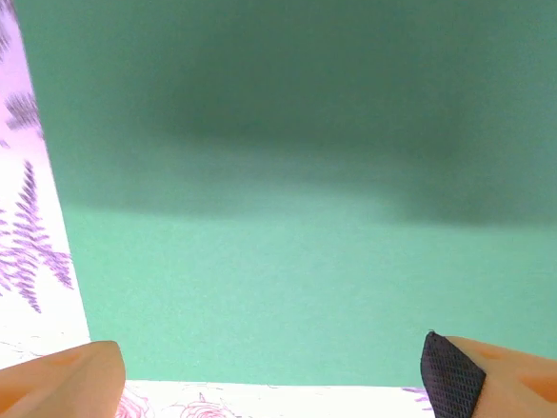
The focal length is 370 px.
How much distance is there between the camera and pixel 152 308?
141 mm

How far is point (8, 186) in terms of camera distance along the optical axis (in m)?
0.128

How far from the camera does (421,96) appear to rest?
11.3 cm

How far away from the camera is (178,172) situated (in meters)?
0.124

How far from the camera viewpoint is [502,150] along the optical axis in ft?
0.383

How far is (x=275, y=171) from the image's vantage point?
122 millimetres

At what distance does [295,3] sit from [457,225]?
8.7 cm

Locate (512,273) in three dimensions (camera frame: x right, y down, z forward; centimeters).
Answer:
(8.2, 2.3, 13.0)

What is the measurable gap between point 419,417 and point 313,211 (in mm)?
102

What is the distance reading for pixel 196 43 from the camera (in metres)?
0.111

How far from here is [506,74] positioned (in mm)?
110

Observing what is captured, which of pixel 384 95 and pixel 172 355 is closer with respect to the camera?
pixel 384 95

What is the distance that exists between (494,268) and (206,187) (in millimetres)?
104

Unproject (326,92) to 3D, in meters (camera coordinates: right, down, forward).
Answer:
(0.014, -0.035, 0.114)

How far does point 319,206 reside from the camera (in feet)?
0.412

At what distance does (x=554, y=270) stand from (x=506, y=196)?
0.034 metres

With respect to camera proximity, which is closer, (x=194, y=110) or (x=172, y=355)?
(x=194, y=110)

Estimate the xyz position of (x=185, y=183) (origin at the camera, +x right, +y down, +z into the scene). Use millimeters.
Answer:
(-31, -9, 125)

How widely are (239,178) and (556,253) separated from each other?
0.365 feet
